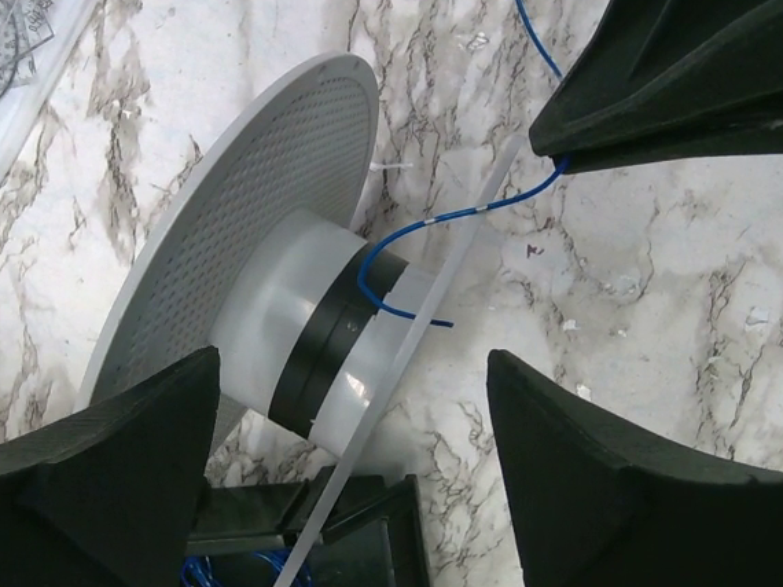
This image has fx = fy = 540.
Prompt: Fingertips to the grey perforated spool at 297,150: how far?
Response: 70 millimetres

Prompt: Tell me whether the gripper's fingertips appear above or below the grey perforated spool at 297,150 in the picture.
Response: below

